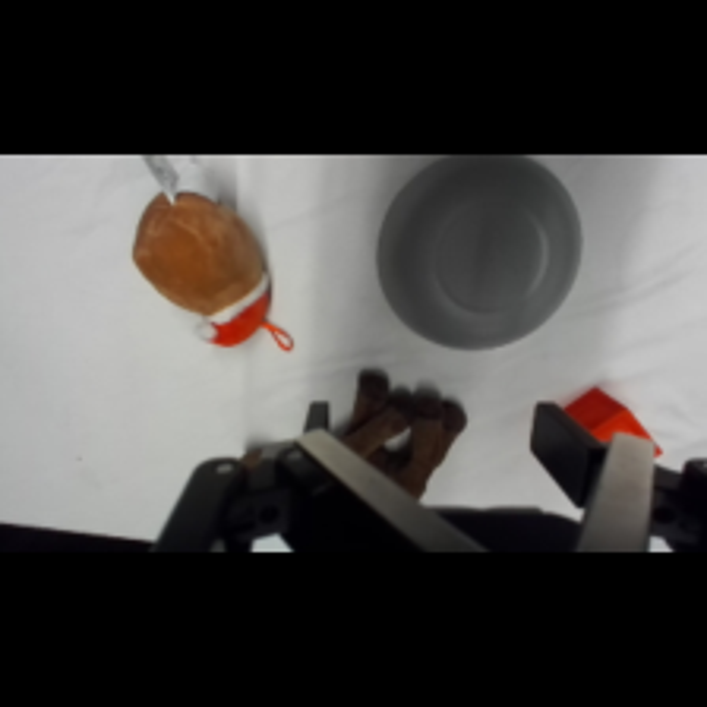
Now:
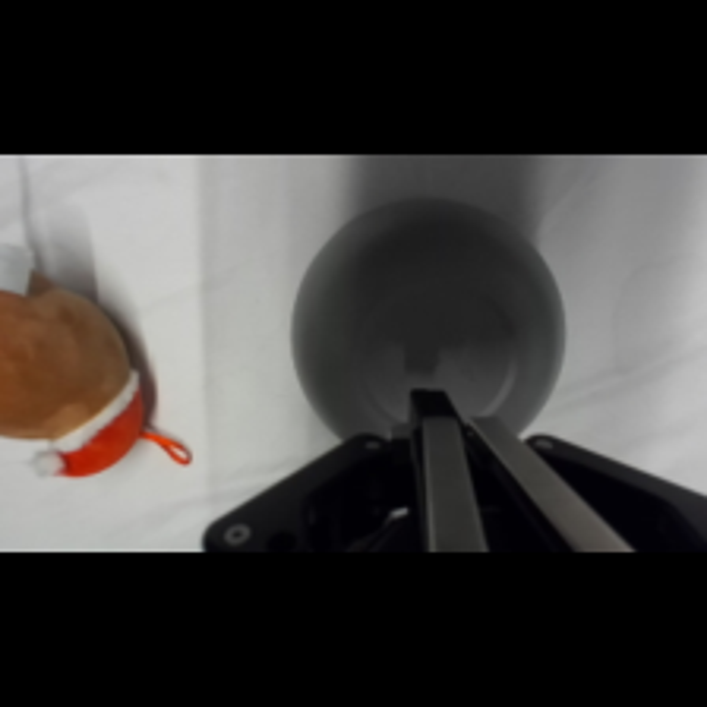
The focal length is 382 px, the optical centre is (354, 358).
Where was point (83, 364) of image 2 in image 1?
[245, 256]
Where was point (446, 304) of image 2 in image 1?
[499, 218]
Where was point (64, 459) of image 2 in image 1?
[218, 329]
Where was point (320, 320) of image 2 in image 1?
[409, 230]
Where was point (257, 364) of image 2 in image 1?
[349, 273]
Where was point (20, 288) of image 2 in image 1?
[214, 198]
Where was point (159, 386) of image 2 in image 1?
[275, 288]
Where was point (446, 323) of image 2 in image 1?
[498, 231]
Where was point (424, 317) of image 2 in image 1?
[483, 226]
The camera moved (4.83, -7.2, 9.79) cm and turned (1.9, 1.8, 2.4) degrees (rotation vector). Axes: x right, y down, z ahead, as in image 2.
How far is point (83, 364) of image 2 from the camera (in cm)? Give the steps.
In image 1: (245, 256)
Lens distortion: small
Corrected for the turn = (245, 256) rotated by (-1.9, -1.8, -2.4) degrees = (229, 273)
Shift in x = 229 − 83 = 146 px
Pixels from centre = 229 − 354 = -125 px
Depth = (focal length × move right − pixels from centre × move ahead) / shift = (382 × 4.83 − (-125) × 9.79) / 146 = (1845.06 − (-1223.75)) / 146 = 3068.81 / 146 = 21.0 cm
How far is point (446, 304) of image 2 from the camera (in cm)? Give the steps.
In image 1: (499, 218)
Lens distortion: small
Corrected for the turn = (499, 218) rotated by (-1.9, -1.8, -2.4) degrees = (478, 228)
Shift in y = 228 − 304 = -76 px
Pixels from centre = 228 − 358 = -130 px
Depth = (focal length × move down − pixels from centre × move ahead) / shift = (382 × (-7.2) − (-130) × 9.79) / (-76) = (-2750.4 − (-1272.7)) / (-76) = -1477.7 / (-76) = 19.4 cm
